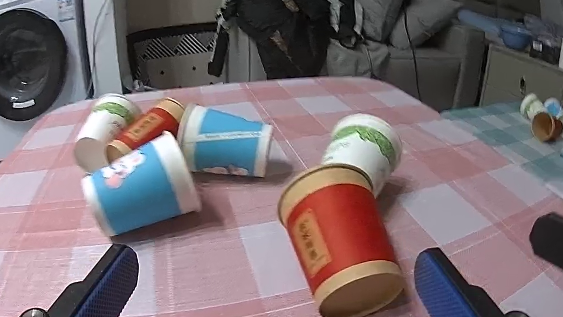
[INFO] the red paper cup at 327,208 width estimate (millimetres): 58
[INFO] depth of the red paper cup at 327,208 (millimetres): 203
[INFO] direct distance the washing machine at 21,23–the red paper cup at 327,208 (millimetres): 1495
